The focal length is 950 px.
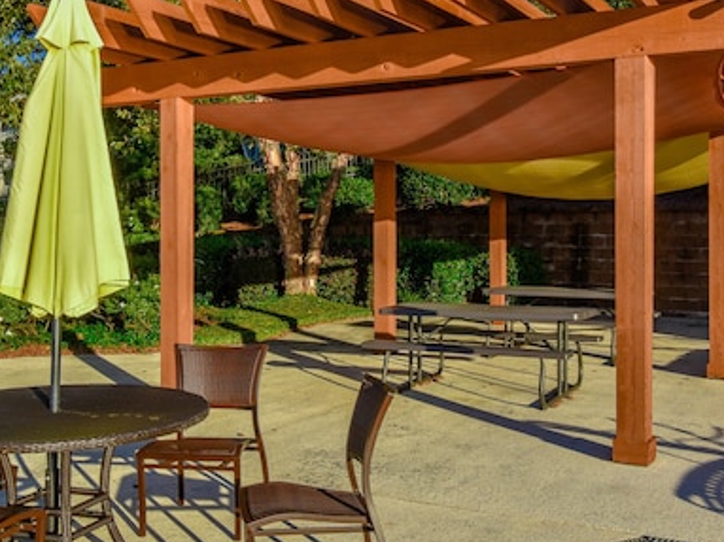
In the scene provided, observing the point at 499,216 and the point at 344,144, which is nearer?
the point at 344,144

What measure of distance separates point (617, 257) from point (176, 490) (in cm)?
279

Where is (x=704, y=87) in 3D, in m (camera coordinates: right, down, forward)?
(2.30, -1.23, 6.29)

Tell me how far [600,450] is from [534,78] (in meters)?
2.43

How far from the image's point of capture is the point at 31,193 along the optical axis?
12.1 feet

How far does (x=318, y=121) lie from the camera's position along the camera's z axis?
7522mm

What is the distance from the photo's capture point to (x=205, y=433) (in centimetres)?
637

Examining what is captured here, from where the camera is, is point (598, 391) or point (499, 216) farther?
point (499, 216)

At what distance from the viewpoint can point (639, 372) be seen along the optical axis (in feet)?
17.8

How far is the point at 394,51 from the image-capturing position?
5.96 meters

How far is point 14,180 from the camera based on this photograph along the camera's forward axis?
368 cm

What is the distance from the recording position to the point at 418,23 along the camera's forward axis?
5740 millimetres

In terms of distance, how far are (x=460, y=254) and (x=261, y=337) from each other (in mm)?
4197

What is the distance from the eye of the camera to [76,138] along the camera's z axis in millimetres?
3711

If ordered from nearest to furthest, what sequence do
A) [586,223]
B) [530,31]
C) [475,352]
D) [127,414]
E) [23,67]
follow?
1. [127,414]
2. [530,31]
3. [475,352]
4. [23,67]
5. [586,223]

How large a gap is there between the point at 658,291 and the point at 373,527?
37.5 feet

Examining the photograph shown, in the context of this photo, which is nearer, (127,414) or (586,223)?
(127,414)

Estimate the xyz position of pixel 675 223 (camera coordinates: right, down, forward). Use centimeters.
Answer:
(460, -69, 1382)

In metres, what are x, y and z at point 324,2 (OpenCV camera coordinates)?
(-0.22, -1.59, 5.57)

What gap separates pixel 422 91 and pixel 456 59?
729 millimetres

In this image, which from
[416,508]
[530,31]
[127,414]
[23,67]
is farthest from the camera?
[23,67]

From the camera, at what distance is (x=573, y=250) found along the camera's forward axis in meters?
14.7

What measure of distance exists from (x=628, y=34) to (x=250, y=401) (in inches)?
114
